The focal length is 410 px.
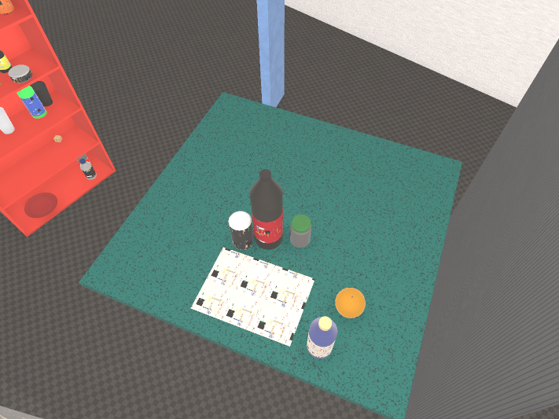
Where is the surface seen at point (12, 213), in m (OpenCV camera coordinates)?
(-1.462, 0.021, 2.284)

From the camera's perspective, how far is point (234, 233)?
1182 mm

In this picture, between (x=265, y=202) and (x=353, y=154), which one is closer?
(x=265, y=202)

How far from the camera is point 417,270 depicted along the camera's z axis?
3.992 ft

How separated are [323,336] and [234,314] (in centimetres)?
29.5

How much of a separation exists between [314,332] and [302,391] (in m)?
0.933

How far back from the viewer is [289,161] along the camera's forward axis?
146.3 centimetres

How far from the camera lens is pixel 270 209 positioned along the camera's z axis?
108.5 cm

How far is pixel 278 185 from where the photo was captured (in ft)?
3.554

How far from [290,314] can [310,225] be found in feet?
0.850

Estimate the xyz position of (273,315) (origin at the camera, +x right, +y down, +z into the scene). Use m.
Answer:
(-0.017, 0.295, 1.142)

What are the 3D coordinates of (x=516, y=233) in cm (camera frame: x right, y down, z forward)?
(50.3, 5.2, 86.3)

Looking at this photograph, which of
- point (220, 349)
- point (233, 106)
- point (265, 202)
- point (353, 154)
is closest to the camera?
point (265, 202)

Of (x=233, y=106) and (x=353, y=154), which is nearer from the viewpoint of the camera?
(x=353, y=154)

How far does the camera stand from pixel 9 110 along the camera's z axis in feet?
6.556

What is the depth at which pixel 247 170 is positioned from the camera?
1.441 metres

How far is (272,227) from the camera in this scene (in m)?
1.161

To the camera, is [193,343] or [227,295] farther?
[193,343]

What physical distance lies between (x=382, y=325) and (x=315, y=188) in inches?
19.72

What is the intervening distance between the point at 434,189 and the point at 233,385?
116.8cm

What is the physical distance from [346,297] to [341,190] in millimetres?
421

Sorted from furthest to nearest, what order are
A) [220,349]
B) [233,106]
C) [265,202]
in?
[220,349] > [233,106] > [265,202]

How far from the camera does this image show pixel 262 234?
3.909 feet
